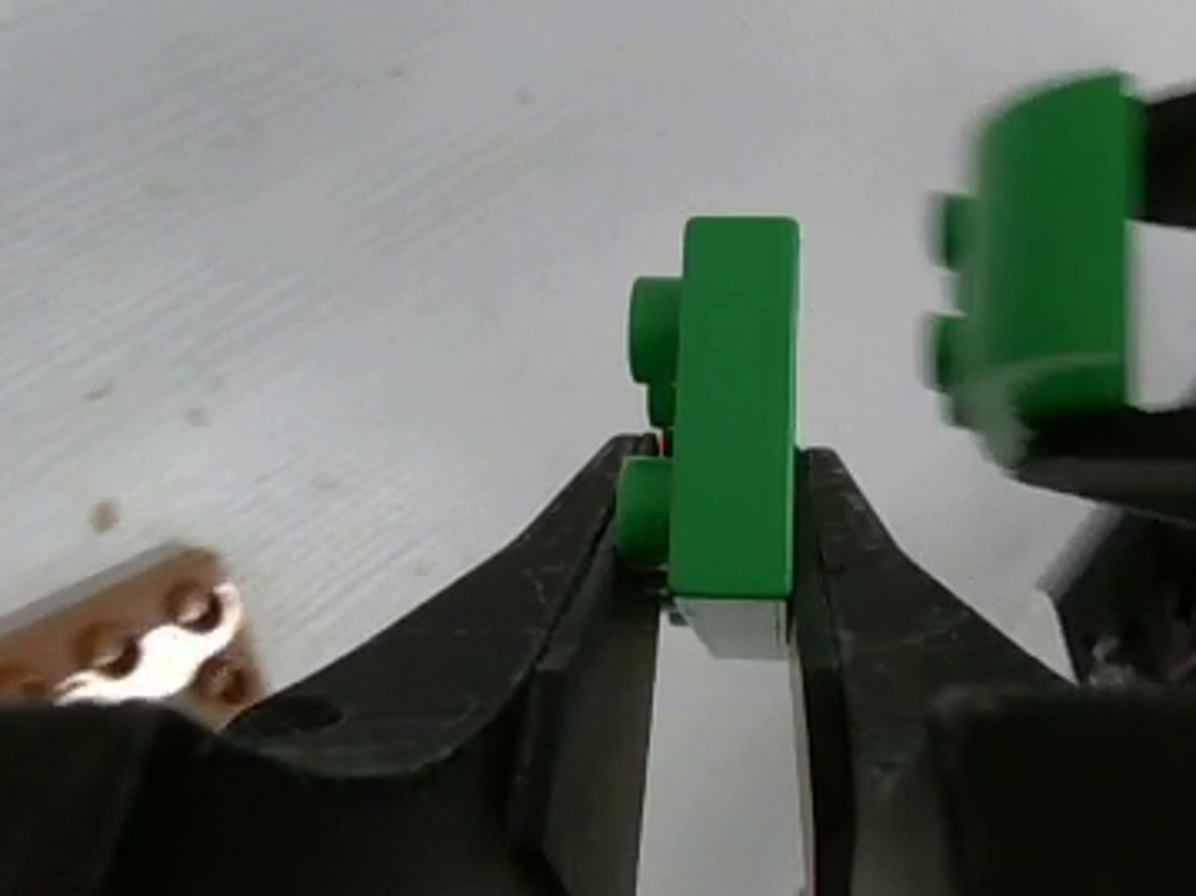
the depth at the green lego at [1031, 351] (inches)?

Depth: 5 inches.

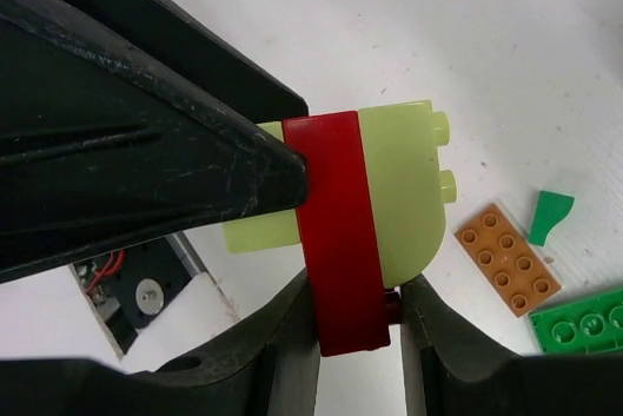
the depth at the orange-brown brick at [501, 253] (inches)?

Depth: 11 inches.

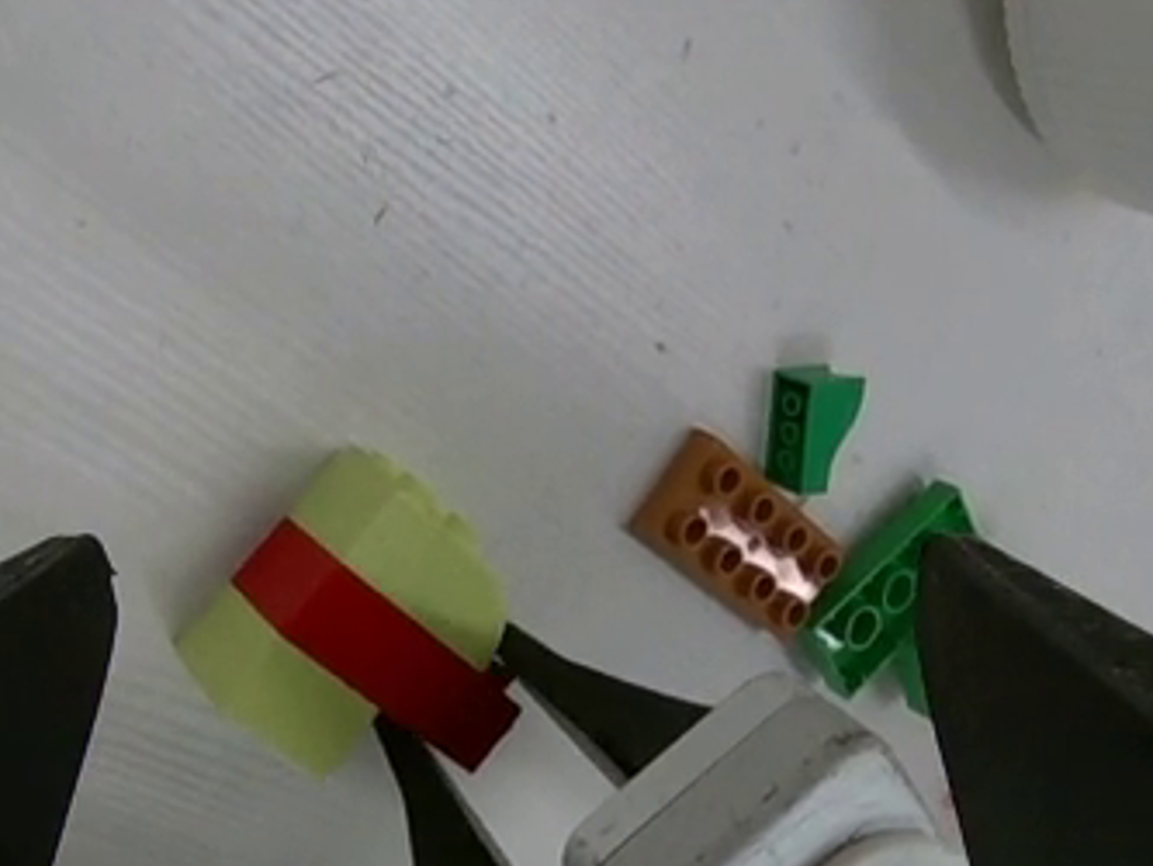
the depth at the orange-brown brick at [711, 517] (inches)?

Depth: 14 inches.

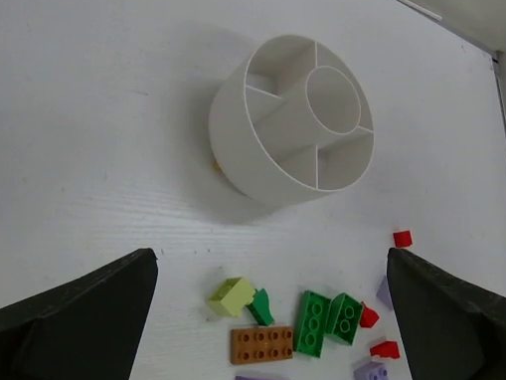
the depth at the pale yellow-green brick at [236, 292] (inches)?

Depth: 13 inches.

